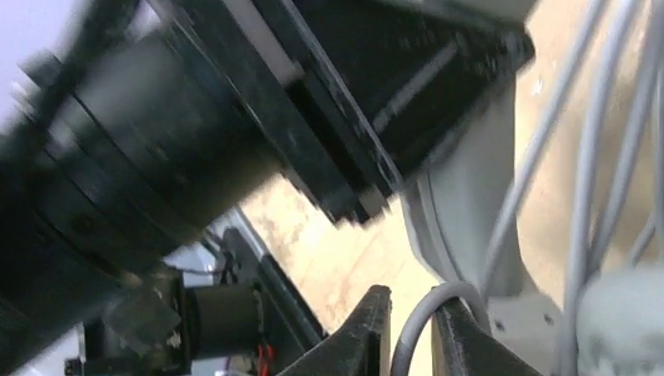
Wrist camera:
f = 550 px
What is the depth value of pixel <503, 196>?
18.9cm.
What's the z-distance of pixel <452, 35> from the camera?
18.3cm.
How far into the scene is pixel <437, 138>, counting from the camera?
18.2cm.
Along the viewing direction, how far away is pixel <320, 120>?
16.1cm.
